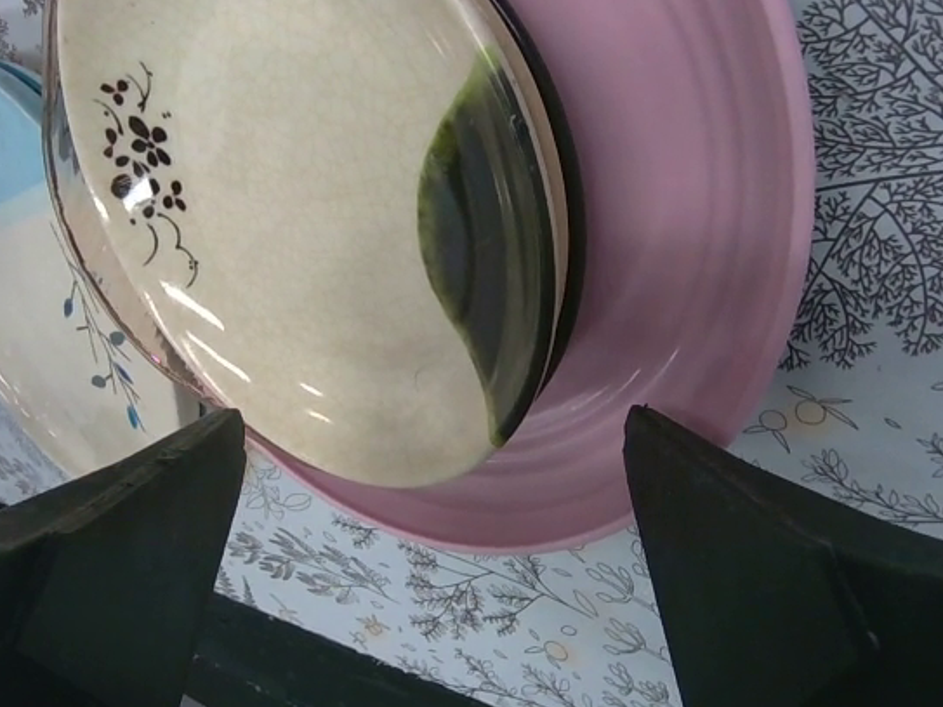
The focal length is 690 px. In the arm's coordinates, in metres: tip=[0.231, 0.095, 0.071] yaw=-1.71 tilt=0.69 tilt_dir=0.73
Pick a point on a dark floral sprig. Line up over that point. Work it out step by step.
Dark floral sprig: at (148, 141)
Spot straight below the gripper: (453, 405)
Gap right in the image ≈ -0.107 m
Gap up in the image ≈ 0.048 m
Image right, in the arm's axes = (cos(yaw), sin(yaw)) = (cos(-1.71), sin(-1.71)) = (-0.139, -0.990)
Image up, in the arm's axes = (-sin(yaw), cos(yaw)) = (0.990, -0.139)
Move = gap right × image right + gap up × image up = -0.107 × (-0.139, -0.990) + 0.048 × (0.990, -0.139) = (0.062, 0.099) m
Target = tip + move = (0.231, 0.095) + (0.062, 0.099) = (0.293, 0.194) m
Length of the move = √(0.062² + 0.099²) = 0.117 m
Lined up before the move (within 0.02 m)? 0.117 ≥ 0.02, so no
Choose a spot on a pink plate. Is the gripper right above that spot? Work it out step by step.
Pink plate: at (700, 223)
Spot straight below the gripper: (453, 405)
Gap right in the image ≈ 0.040 m
Gap up in the image ≈ 0.040 m
Image right, in the arm's axes = (cos(yaw), sin(yaw)) = (cos(-1.71), sin(-1.71)) = (-0.139, -0.990)
Image up, in the arm's axes = (-sin(yaw), cos(yaw)) = (0.990, -0.139)
Move = gap right × image right + gap up × image up = 0.040 × (-0.139, -0.990) + 0.040 × (0.990, -0.139) = (0.034, -0.045) m
Target = tip + move = (0.231, 0.095) + (0.034, -0.045) = (0.265, 0.050) m
Length of the move = √(0.034² + (-0.045)²) = 0.056 m
Lined up (within 0.02 m)? 0.056 ≥ 0.02, so no
